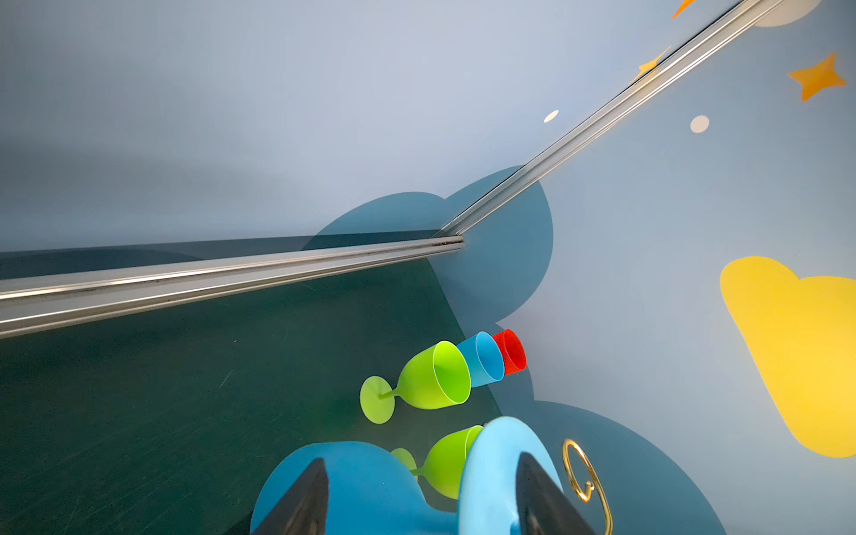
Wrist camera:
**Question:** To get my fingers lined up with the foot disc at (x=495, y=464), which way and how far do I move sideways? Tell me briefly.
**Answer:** Maybe 3.0 cm to the right.

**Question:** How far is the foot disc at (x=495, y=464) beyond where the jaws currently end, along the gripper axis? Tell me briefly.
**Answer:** Estimated 1.7 cm.

